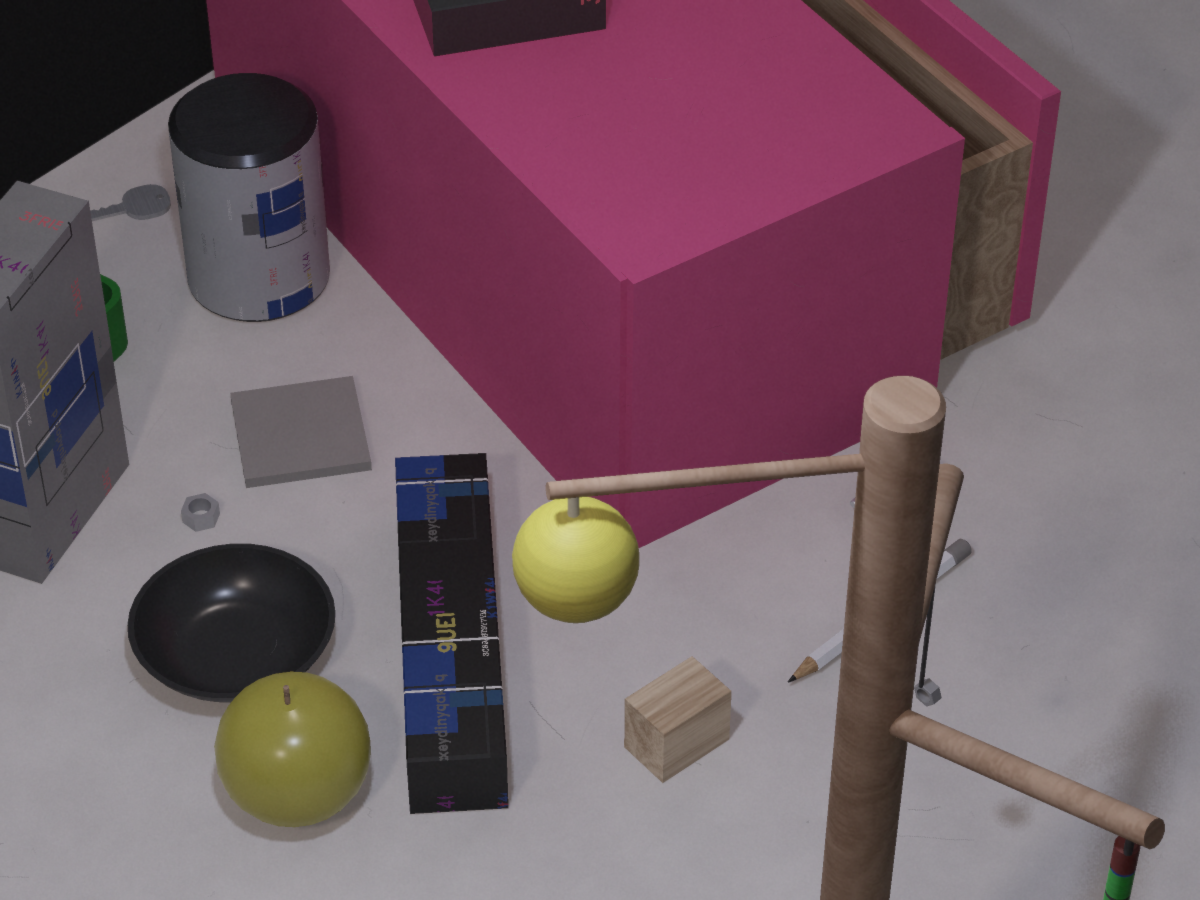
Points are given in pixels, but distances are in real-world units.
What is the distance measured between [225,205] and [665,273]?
276mm

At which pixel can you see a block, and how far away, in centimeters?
(677, 719), 132.3 centimeters

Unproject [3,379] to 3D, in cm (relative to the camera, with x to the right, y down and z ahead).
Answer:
(-26.3, -3.1, 133.0)

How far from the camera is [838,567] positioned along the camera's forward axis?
56.44 inches

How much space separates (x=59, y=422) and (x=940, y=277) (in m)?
0.42

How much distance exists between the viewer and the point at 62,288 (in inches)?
53.54

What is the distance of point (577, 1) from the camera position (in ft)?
4.70

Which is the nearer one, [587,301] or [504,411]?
[587,301]

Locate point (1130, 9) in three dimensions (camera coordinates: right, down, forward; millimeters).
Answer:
(306, -254, 1744)

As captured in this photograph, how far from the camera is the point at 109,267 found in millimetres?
1584

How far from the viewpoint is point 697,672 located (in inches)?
52.83

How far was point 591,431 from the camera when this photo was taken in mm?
1413

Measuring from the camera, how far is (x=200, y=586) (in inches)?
55.45

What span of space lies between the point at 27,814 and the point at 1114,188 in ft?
2.23

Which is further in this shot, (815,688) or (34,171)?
(34,171)

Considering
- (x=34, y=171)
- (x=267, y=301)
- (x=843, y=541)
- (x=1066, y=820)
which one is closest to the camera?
(x=1066, y=820)

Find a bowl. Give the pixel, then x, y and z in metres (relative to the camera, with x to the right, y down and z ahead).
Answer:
(230,619), at (-0.172, 0.079, 1.404)

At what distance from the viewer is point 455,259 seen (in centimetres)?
147.2

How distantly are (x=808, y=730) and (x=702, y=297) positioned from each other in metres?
0.20
